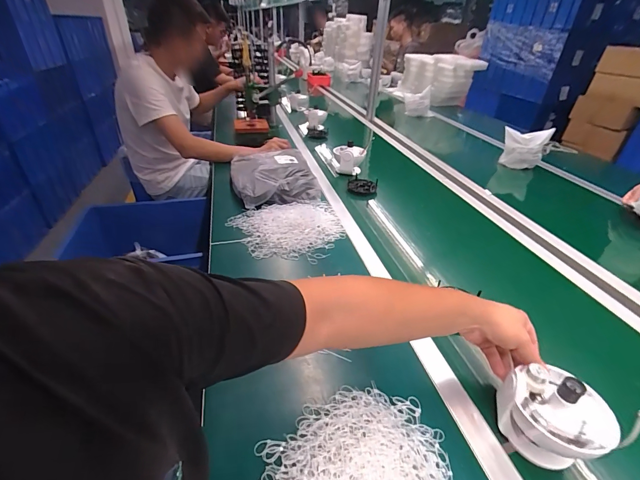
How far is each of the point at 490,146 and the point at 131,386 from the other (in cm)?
248.1

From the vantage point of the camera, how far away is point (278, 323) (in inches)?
12.48

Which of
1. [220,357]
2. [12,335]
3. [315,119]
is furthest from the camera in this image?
[315,119]

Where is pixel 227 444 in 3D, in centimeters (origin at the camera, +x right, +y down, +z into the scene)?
(-12.0, 26.4, 42.4)

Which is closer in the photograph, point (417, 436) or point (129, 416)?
point (129, 416)

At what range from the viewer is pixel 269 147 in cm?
120.1

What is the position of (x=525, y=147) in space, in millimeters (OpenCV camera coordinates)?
(766, -347, 1217)

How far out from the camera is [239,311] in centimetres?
29.2

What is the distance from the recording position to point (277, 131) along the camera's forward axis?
1437 mm

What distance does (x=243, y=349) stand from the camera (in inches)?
11.71

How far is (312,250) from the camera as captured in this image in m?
0.778

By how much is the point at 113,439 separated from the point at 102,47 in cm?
275.8

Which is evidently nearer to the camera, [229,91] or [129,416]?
[129,416]

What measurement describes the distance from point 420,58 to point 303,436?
231.2 centimetres

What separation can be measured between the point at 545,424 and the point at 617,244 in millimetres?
918

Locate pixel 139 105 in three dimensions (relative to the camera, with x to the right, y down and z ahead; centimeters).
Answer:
(-59.8, -44.5, 108.4)

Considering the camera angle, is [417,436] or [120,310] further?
[417,436]

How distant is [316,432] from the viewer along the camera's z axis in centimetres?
43.2

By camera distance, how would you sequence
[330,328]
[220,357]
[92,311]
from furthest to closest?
[330,328]
[220,357]
[92,311]

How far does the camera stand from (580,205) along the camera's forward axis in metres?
1.123

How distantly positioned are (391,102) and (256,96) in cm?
150.0

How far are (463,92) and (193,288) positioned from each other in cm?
243.9

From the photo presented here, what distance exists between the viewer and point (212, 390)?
0.478 meters
